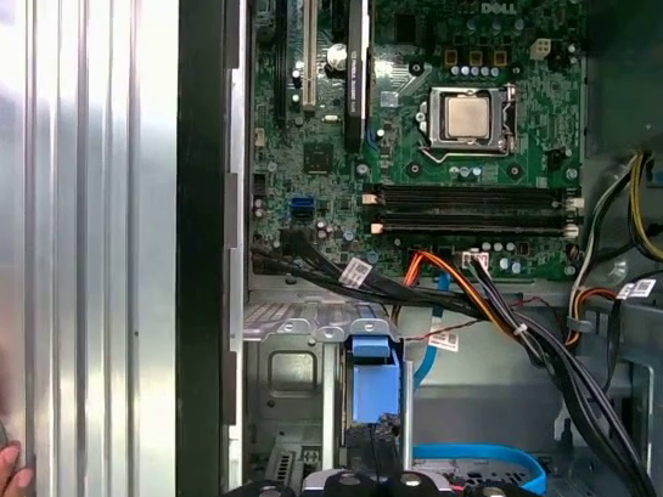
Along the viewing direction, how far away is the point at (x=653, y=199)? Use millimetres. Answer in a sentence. That's 366 mm.
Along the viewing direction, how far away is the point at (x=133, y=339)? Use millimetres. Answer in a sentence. That's 376 mm.
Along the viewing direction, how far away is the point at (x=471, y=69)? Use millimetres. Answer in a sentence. That's 351 mm.
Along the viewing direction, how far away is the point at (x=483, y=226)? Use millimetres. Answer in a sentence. That's 345 mm.
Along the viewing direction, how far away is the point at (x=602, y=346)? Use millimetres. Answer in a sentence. That's 308 mm.
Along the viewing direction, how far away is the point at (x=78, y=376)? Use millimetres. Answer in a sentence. That's 376 mm.
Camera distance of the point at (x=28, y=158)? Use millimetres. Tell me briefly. 374 mm from the camera.
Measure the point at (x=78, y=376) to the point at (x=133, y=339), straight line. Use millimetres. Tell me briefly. ~52 mm
